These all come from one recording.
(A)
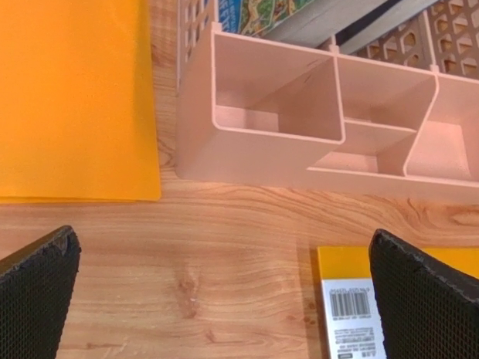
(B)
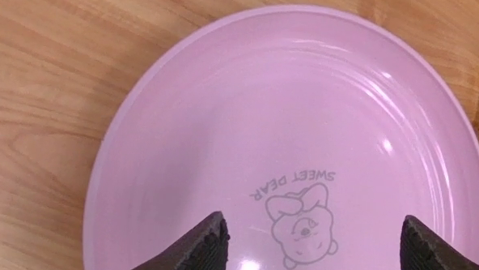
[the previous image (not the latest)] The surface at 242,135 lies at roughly 28 cm from the camera.
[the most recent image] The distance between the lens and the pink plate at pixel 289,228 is 24 cm.
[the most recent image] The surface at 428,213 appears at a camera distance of 26 cm.
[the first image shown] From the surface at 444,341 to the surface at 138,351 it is 24 cm.
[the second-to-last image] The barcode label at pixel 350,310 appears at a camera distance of 35 cm.
